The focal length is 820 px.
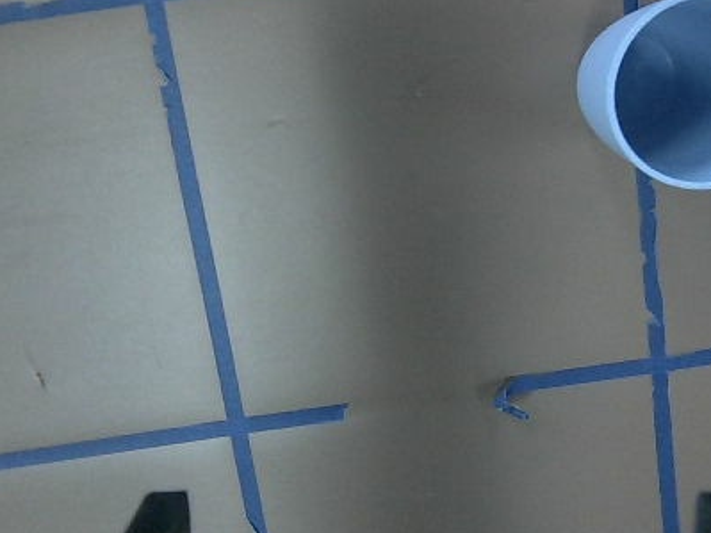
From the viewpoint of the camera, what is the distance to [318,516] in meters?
0.492

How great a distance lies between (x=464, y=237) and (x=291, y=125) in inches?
4.44

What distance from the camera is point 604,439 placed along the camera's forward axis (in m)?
0.482

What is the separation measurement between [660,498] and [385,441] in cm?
16.6

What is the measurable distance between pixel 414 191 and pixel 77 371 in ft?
0.700

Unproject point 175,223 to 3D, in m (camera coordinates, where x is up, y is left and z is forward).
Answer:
(0.023, 0.098, 0.451)

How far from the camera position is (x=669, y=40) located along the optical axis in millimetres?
422

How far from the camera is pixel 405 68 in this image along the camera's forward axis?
432 mm

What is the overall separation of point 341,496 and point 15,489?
187 mm

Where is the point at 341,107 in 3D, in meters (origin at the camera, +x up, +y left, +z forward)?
(0.085, 0.008, 0.437)

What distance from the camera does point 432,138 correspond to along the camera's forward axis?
1.447 ft

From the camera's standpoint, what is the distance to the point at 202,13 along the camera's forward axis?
1.394ft

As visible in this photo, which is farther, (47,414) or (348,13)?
(47,414)

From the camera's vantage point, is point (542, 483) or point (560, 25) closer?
point (560, 25)

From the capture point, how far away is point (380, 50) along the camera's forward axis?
43.0 cm

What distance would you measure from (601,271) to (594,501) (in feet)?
0.455

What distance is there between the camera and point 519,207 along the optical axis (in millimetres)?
450

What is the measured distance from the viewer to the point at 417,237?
454 millimetres

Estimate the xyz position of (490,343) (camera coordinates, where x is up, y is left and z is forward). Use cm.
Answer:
(-4.3, -7.7, 46.8)

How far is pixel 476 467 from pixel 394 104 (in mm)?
215

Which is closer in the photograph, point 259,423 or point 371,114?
point 371,114
